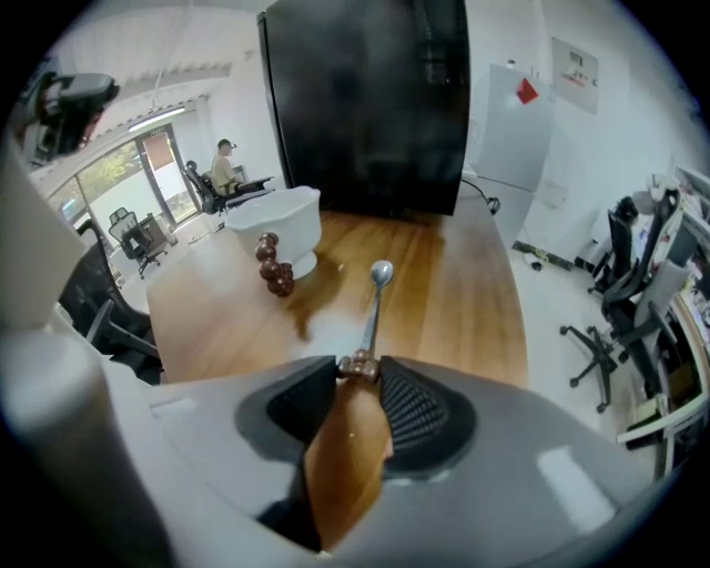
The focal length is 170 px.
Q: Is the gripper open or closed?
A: Closed on an object.
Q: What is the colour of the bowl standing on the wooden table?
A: The bowl is white.
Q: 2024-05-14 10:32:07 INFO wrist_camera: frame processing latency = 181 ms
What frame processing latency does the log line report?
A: The log line reports a frame processing latency of 181 ms.
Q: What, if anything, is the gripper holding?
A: The gripper is holding a metal spoon by its brown, beaded handle end.
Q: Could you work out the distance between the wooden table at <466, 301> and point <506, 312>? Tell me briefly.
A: 1.9 inches
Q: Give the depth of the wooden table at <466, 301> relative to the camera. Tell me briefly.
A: It's about 6.1 inches away.
